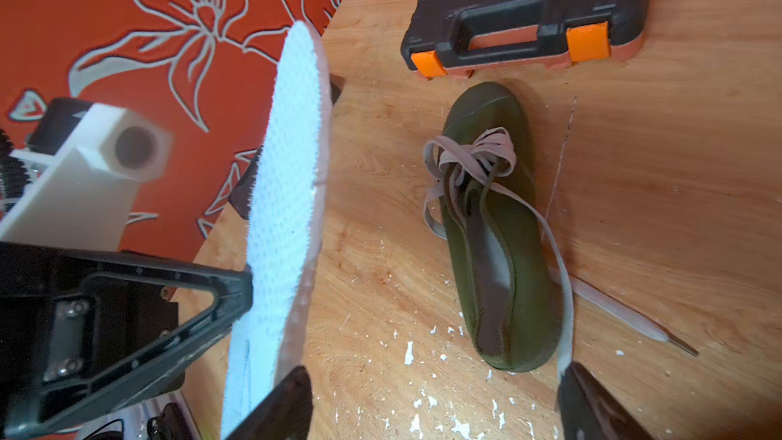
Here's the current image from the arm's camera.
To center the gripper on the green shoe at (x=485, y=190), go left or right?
Right.
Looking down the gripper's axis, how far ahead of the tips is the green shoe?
16.0 cm.
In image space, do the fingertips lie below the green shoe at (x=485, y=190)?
Yes.
